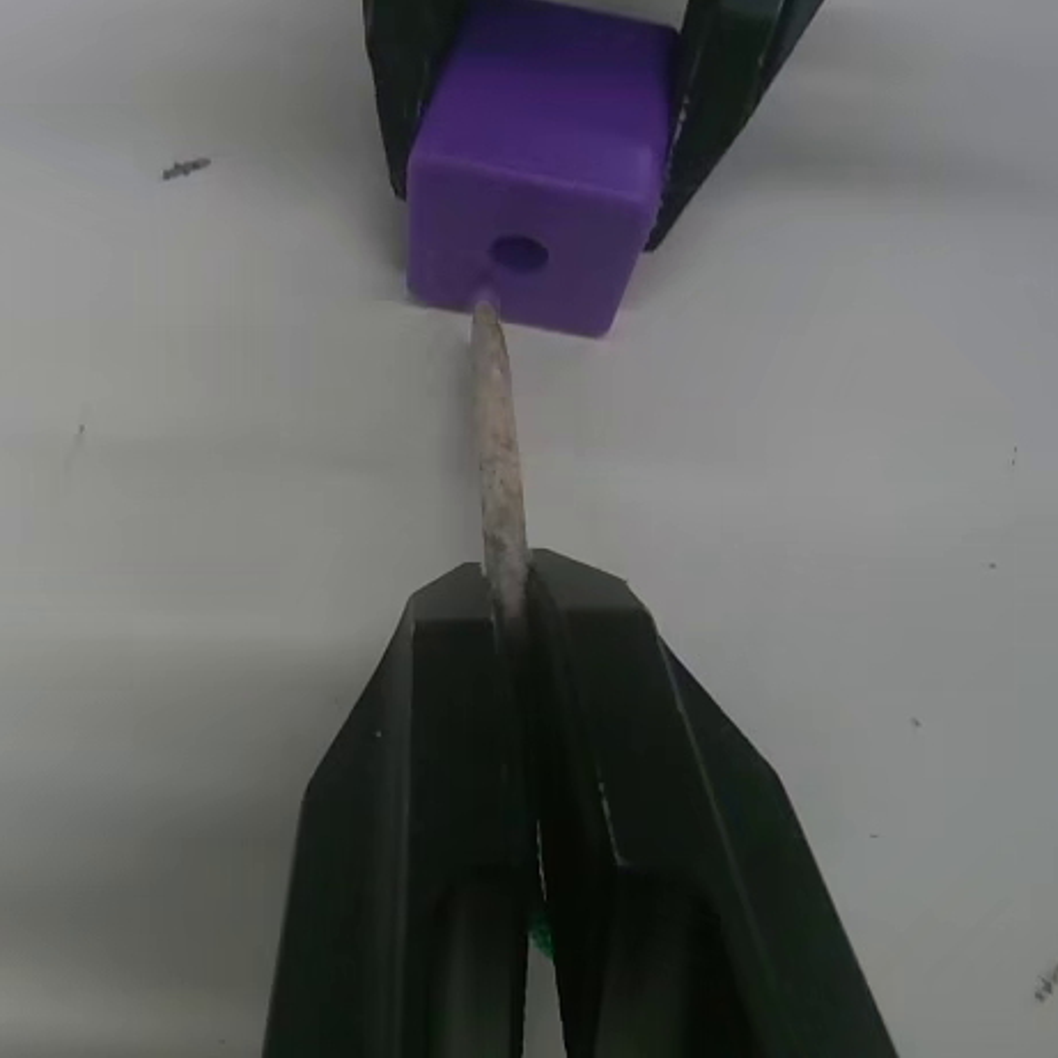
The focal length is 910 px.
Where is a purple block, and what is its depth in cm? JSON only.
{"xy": [535, 168], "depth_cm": 10.2}
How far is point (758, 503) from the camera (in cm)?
11.2
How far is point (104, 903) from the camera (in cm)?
9.8
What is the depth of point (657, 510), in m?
0.11
